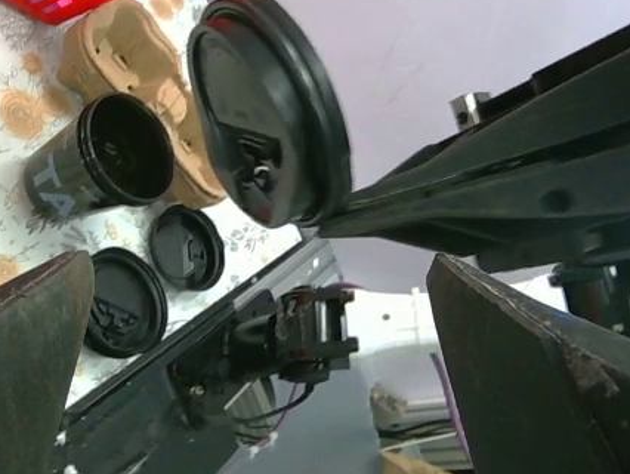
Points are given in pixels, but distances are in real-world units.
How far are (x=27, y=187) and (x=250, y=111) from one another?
0.326 metres

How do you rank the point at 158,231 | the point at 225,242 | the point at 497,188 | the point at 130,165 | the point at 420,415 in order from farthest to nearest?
the point at 420,415 → the point at 225,242 → the point at 158,231 → the point at 130,165 → the point at 497,188

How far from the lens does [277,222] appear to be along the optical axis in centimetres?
21.2

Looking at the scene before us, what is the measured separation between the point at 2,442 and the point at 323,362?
45.4 cm

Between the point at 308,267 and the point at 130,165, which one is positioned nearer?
the point at 130,165

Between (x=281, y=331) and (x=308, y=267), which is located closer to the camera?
(x=281, y=331)

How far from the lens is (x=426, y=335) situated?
534 mm

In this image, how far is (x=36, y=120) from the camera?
481mm

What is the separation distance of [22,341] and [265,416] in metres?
0.564

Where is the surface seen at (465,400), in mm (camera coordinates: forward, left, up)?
(131, -32, -35)

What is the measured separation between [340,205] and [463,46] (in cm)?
58.2

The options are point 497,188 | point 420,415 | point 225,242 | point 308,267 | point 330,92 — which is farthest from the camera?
point 420,415

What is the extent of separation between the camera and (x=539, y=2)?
2.190ft

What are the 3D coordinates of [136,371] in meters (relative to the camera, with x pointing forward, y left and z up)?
(0.513, 0.159, -0.119)

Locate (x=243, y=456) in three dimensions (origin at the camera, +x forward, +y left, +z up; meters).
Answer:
(0.607, 0.075, -0.225)

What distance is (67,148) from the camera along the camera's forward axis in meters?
0.404

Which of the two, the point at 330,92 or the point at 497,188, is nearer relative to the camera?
the point at 330,92

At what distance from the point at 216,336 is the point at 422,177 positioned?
43.8cm

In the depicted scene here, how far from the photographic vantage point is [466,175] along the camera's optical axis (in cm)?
20.5

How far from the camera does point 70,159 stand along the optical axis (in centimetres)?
40.3

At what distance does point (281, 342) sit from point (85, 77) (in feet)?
0.973

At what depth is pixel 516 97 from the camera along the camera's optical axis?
24.3cm

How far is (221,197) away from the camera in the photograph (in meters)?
0.559
